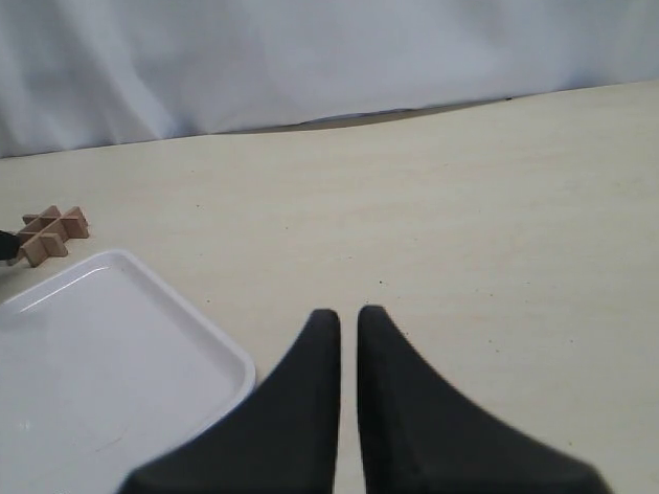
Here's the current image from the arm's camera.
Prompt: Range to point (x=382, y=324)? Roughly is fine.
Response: About 11 centimetres.

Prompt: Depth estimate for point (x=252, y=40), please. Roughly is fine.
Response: About 62 centimetres.

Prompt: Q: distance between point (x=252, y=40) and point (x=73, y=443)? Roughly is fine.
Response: About 48 centimetres.

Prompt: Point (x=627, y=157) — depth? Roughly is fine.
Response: About 51 centimetres.

